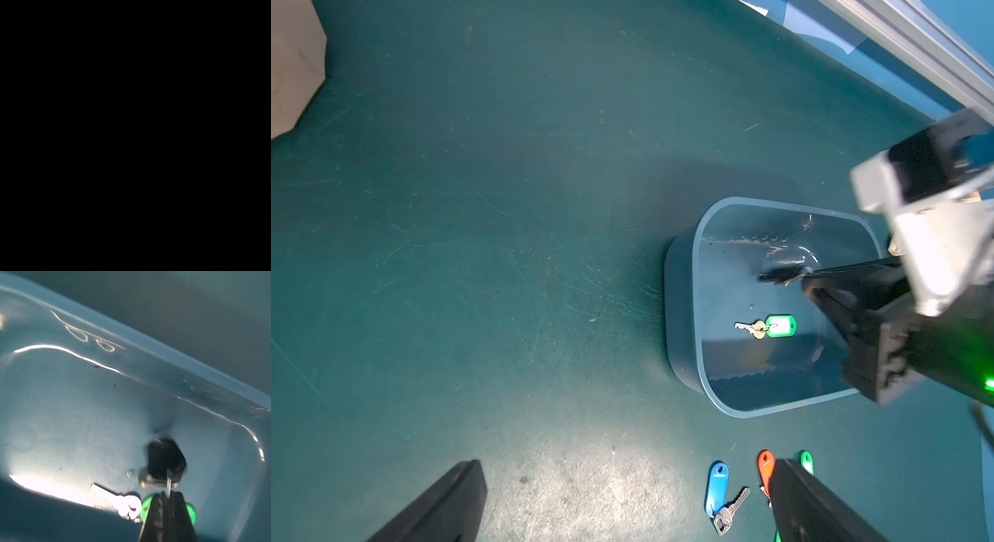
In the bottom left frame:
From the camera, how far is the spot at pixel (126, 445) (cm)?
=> Depth: 15.4cm.
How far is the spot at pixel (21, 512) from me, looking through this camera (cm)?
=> 15.3cm.
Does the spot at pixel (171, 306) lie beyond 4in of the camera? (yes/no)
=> Yes.
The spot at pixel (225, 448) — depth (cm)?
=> Its depth is about 16.2cm.
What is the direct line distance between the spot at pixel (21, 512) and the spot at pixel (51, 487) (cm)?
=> About 2.6cm apart.
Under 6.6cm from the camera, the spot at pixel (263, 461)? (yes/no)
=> No.
